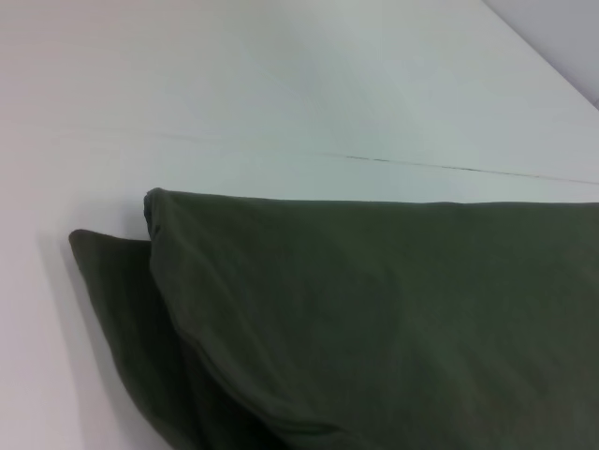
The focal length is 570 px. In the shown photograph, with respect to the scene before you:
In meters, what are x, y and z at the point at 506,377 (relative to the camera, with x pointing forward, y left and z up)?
(0.351, -0.130, -0.091)

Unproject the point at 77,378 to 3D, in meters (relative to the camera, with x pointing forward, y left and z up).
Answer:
(0.236, 0.088, -0.061)

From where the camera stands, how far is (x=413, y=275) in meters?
0.381

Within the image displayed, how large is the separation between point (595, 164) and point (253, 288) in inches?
23.05

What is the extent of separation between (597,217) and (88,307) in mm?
518

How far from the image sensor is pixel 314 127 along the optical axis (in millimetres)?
474

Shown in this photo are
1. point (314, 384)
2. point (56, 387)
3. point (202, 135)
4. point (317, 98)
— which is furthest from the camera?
point (317, 98)

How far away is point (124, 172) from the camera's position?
335 mm

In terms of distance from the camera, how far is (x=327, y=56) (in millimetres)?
589

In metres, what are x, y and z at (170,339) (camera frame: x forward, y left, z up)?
(0.267, 0.057, -0.052)

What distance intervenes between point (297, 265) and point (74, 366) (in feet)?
0.450

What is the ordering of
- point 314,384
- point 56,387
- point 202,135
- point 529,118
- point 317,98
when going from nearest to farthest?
point 56,387 < point 314,384 < point 202,135 < point 317,98 < point 529,118

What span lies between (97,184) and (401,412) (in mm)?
205

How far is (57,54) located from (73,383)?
248 millimetres

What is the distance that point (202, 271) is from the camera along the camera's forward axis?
29.1 centimetres

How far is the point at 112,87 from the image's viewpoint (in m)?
0.390

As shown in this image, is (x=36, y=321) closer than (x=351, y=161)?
Yes

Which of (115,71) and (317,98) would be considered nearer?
(115,71)

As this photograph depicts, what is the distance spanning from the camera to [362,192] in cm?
43.3

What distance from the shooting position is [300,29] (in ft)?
2.002

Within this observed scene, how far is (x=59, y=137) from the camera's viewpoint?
333mm

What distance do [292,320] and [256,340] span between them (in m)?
0.030
